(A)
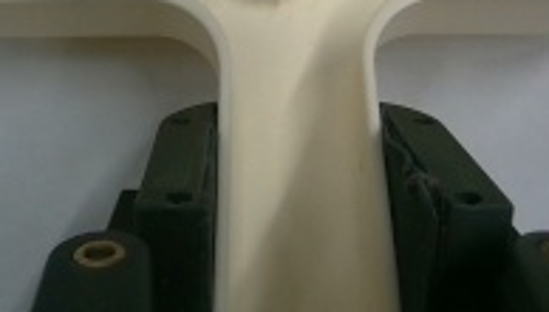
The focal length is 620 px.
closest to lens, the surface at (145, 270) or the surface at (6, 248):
The surface at (145, 270).
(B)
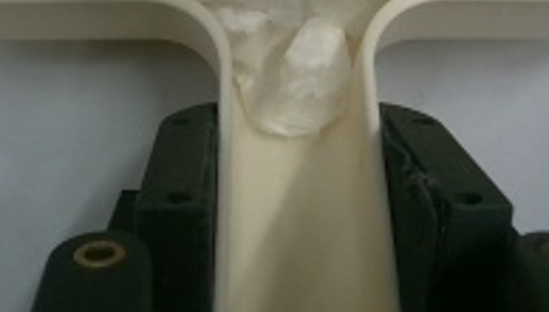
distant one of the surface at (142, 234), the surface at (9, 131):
The surface at (9, 131).
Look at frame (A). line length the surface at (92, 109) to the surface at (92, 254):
69 millimeters.
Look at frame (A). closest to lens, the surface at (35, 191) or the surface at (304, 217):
The surface at (304, 217).
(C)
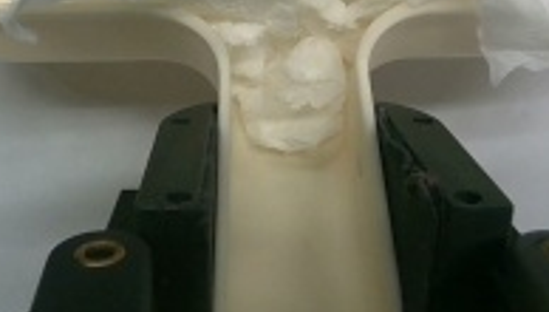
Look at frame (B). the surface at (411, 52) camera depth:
140 millimeters.
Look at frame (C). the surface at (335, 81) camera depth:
102 millimeters.
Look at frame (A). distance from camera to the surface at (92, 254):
69 millimeters.
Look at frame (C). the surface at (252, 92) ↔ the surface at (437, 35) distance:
33 millimeters.
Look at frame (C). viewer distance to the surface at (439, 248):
72 millimeters.
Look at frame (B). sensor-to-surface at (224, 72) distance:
95 millimeters.
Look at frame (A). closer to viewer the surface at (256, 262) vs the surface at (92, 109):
The surface at (256, 262).
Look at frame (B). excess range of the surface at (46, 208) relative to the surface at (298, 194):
27 millimeters.
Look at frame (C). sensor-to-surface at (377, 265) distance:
86 millimeters.
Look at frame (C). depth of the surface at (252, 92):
104 millimeters.
